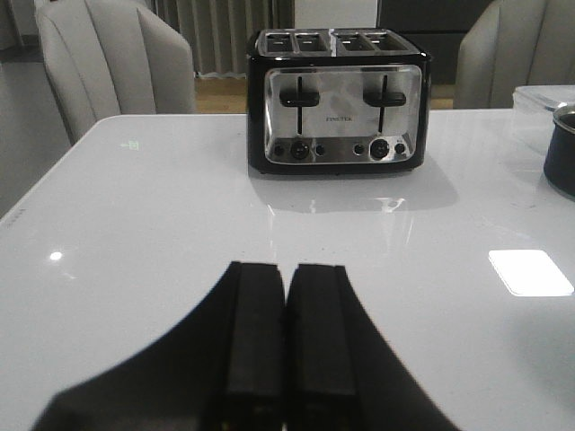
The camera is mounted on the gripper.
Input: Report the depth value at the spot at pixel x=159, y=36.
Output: 152.3cm
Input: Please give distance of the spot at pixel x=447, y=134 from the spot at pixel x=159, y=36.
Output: 111.3cm
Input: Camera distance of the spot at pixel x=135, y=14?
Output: 150.3cm
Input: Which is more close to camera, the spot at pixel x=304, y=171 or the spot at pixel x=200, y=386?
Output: the spot at pixel x=200, y=386
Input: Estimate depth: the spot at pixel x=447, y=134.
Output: 80.7cm
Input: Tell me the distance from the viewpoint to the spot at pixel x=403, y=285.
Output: 44.6cm
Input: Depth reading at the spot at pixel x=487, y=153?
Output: 73.6cm
